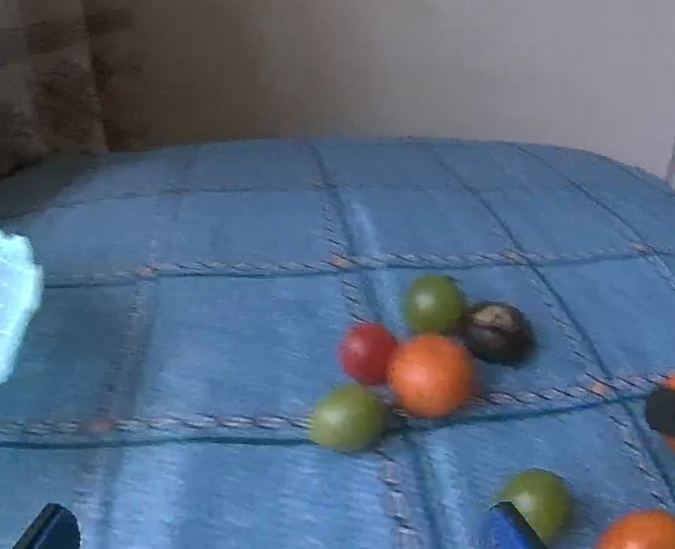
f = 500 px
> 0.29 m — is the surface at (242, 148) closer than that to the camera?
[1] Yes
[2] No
[2] No
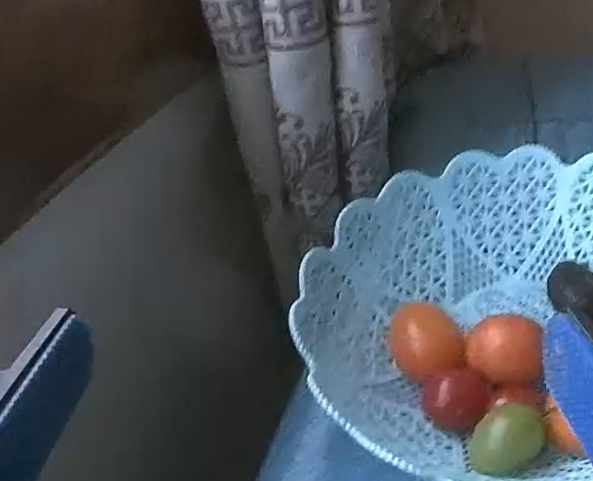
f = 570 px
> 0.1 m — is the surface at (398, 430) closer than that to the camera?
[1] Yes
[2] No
[2] No
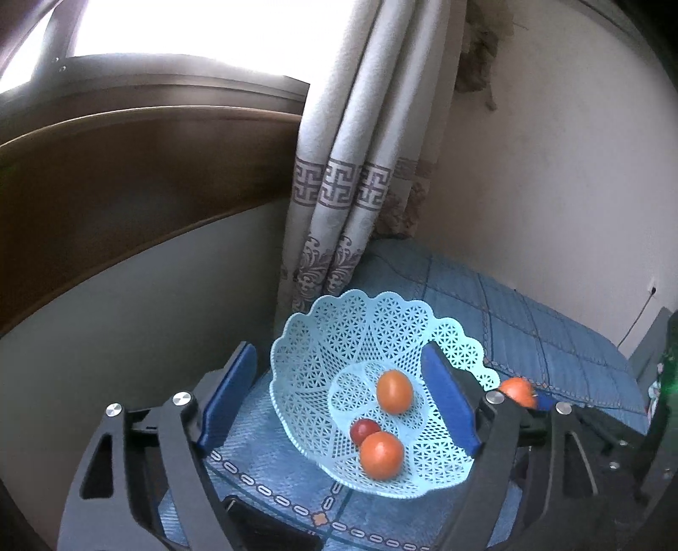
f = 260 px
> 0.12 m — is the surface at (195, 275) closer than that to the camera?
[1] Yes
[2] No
[2] No
